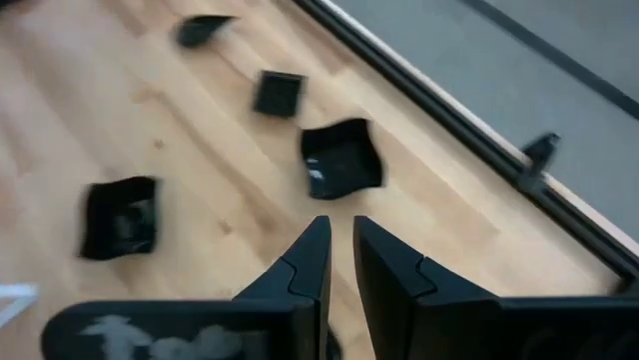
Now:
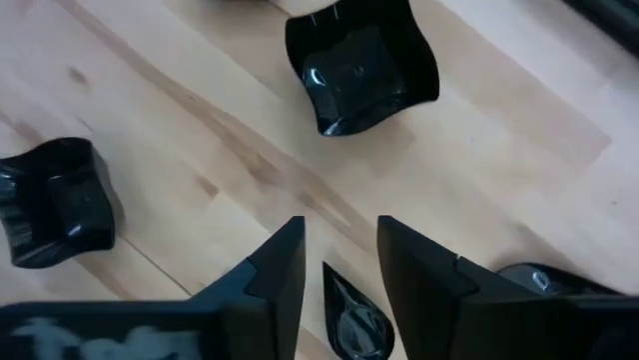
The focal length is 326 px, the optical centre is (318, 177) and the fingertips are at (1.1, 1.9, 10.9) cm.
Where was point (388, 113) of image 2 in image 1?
[353, 189]
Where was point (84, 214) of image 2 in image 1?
[137, 229]
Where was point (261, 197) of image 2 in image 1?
[261, 239]
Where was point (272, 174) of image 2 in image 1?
[273, 225]
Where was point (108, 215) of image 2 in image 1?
[155, 231]
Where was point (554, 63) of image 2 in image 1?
[462, 181]
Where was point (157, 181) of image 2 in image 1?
[190, 219]
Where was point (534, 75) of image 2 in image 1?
[450, 186]
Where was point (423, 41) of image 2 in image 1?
[379, 153]
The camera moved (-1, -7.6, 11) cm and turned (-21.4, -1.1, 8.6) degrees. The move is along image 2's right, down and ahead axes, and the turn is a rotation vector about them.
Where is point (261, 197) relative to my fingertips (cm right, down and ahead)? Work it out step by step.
Same point in image 1: (261, 239)
Lens distortion: small
Without the rotation = (261, 239) rotated by (21.4, 1.1, -8.6) degrees = (268, 124)
Disparity in y = 124 − 197 = -73 px
Pixels from centre = 124 − 177 = -53 px
Depth = (focal length × move down − pixels from centre × move ahead) ÷ disparity = (326 × (-7.6) − (-53) × 11) ÷ (-73) = (-2477.6 − (-583)) ÷ (-73) = -1894.6 ÷ (-73) = 26.0 cm
Right of the camera = (x − centre x) × depth ÷ focal length = (261 − 318) × 26.0 ÷ 326 = -4.5 cm
Down from the camera = (y − centre y) × depth ÷ focal length = (197 − 177) × 26.0 ÷ 326 = 1.6 cm
From the fingertips = (right, down, depth) − fingertips = (-4.5, 1.6, 26.0) − (1.1, 1.9, 10.9) = (-5.6, -0.3, 15.1) cm
Between the fingers? no
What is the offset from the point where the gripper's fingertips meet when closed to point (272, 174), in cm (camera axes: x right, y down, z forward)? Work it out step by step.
Same point in image 1: (273, 225)
Lens distortion: small
Without the rotation = (273, 225) rotated by (21.4, 1.1, -8.6) degrees = (277, 108)
Disparity in y = 108 − 174 = -66 px
Pixels from centre = 108 − 177 = -69 px
Depth = (focal length × move down − pixels from centre × move ahead) ÷ disparity = (326 × (-7.6) − (-69) × 11) ÷ (-66) = (-2477.6 − (-759)) ÷ (-66) = -1718.6 ÷ (-66) = 26.0 cm
Right of the camera = (x − centre x) × depth ÷ focal length = (272 − 318) × 26.0 ÷ 326 = -3.7 cm
Down from the camera = (y − centre y) × depth ÷ focal length = (174 − 177) × 26.0 ÷ 326 = -0.2 cm
From the fingertips = (right, down, depth) − fingertips = (-3.7, -0.2, 26.0) − (1.1, 1.9, 10.9) = (-4.8, -2.1, 15.1) cm
Between the fingers? no
